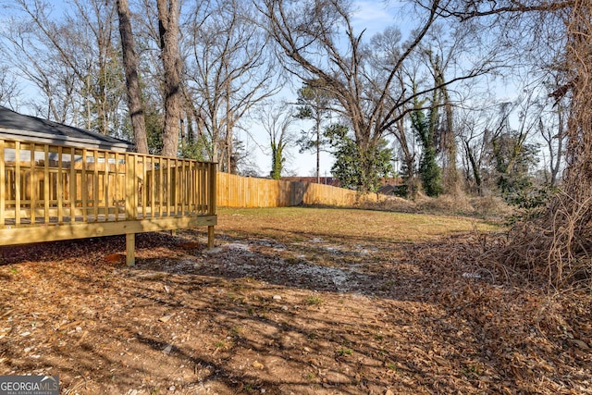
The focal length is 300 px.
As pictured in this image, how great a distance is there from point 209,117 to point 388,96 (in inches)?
469

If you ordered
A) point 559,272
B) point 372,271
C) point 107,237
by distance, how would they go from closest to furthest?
point 559,272
point 372,271
point 107,237

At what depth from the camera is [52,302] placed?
2.79 metres

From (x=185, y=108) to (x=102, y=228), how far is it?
59.3ft

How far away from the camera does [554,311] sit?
8.11 ft

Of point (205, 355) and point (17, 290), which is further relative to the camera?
point (17, 290)

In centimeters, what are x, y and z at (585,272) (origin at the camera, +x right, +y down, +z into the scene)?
(274, 71, 288)

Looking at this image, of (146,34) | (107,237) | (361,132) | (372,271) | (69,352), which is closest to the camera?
(69,352)

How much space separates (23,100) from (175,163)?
20.9 meters

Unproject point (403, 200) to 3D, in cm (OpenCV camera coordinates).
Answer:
(662, 17, 1869)

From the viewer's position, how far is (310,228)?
8.10 m

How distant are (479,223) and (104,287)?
32.2ft

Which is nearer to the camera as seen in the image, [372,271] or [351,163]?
[372,271]

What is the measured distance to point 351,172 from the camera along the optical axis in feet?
61.9

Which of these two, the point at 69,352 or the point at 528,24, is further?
the point at 528,24

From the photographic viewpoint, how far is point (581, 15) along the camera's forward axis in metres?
3.35

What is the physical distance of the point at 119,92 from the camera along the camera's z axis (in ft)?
59.0

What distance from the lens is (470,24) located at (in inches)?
211

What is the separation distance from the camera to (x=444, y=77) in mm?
18688

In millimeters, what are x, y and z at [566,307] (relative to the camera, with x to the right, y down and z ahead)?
(2254, 917, 2535)

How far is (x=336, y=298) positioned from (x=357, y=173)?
1620 cm

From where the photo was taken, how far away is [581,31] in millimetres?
3326

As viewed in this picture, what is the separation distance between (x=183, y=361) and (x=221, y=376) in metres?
0.31
